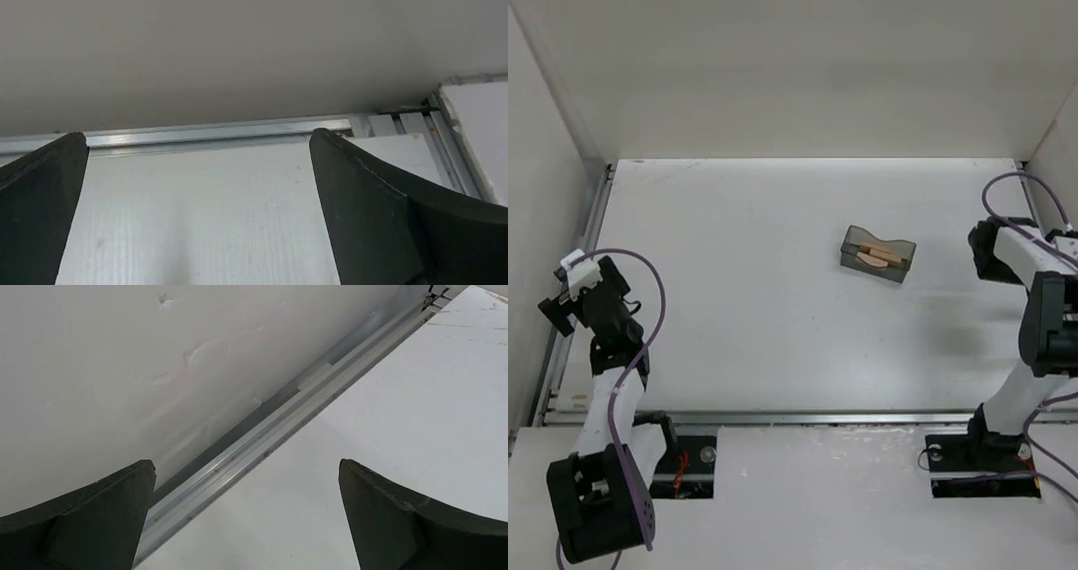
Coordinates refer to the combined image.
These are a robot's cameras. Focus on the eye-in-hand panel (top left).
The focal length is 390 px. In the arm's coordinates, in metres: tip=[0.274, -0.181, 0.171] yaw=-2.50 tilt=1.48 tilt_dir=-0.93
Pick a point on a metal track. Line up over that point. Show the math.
Metal track: at (220, 135)
Where the gripper would land: (207, 241)
Offset right in the image ≈ 0.010 m
Offset up in the image ≈ 0.084 m
Image right, in the arm's axes = (cos(yaw), sin(yaw)) = (cos(-2.50), sin(-2.50)) = (-0.801, -0.598)
Image up, in the arm's axes = (-sin(yaw), cos(yaw)) = (0.598, -0.801)
Move = offset right × image right + offset up × image up = 0.010 × (-0.801, -0.598) + 0.084 × (0.598, -0.801) = (0.042, -0.073) m
Target = tip + move = (0.274, -0.181) + (0.042, -0.073) = (0.316, -0.254) m
Distance to move = √(0.042² + (-0.073)²) = 0.084 m
Lined up before moving (within 0.02 m)? 0.084 ≥ 0.02, so no
